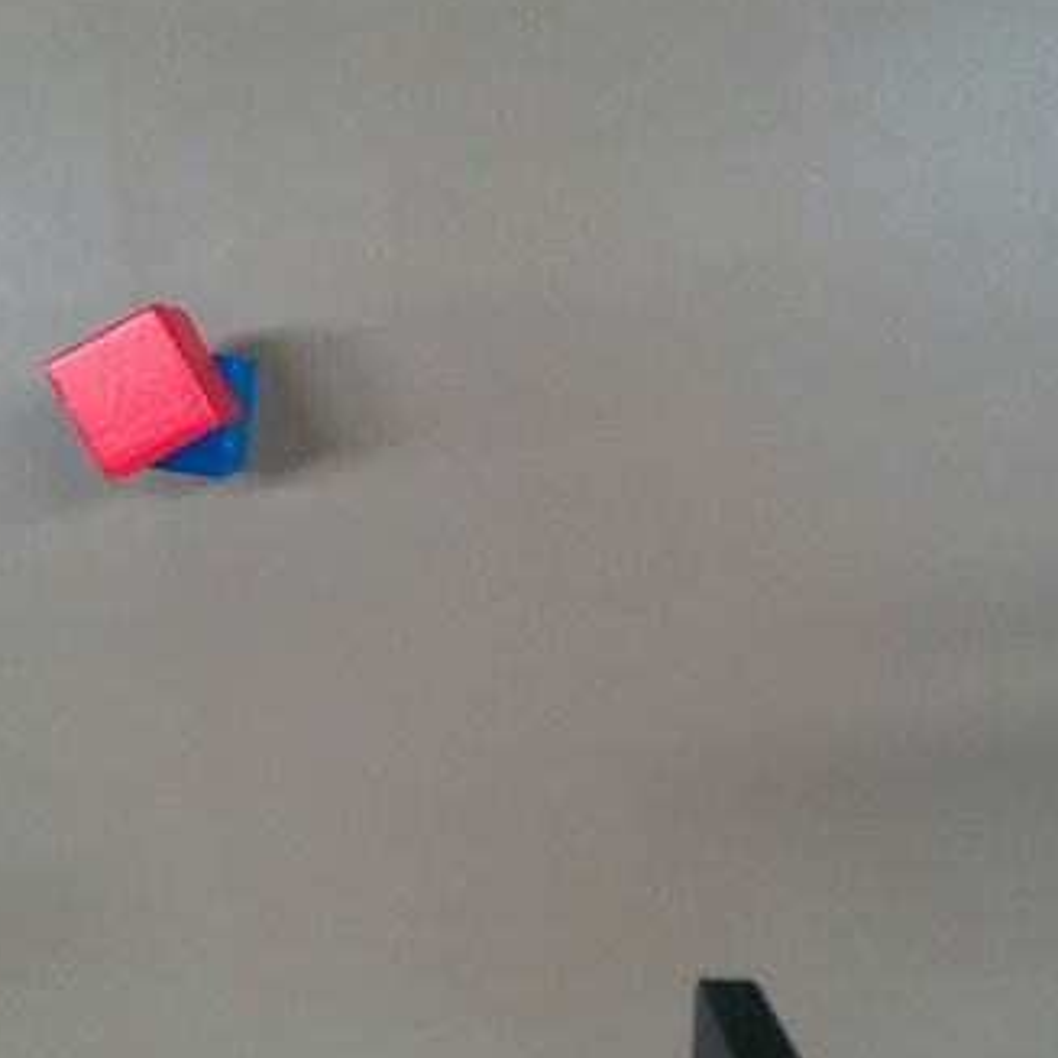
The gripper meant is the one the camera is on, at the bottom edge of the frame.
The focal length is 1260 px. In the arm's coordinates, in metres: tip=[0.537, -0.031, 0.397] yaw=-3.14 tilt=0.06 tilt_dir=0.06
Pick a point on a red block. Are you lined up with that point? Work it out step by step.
Red block: at (143, 389)
Going straight down, the gripper lands at: (439, 582)
Offset right in the picture ≈ -0.102 m
Offset up in the picture ≈ 0.085 m
Picture right, in the arm's axes = (cos(yaw), sin(yaw)) = (cos(-3.14), sin(-3.14)) = (-1.000, -0.002)
Picture up, in the arm's axes = (-sin(yaw), cos(yaw)) = (0.002, -1.000)
Move = offset right × picture right + offset up × picture up = -0.102 × (-1.000, -0.002) + 0.085 × (0.002, -1.000) = (0.102, -0.085) m
New position = tip + move = (0.537, -0.031) + (0.102, -0.085) = (0.639, -0.116) m
Distance to move = √(0.102² + (-0.085)²) = 0.133 m
Lined up (within 0.02 m)? 0.133 ≥ 0.02, so no
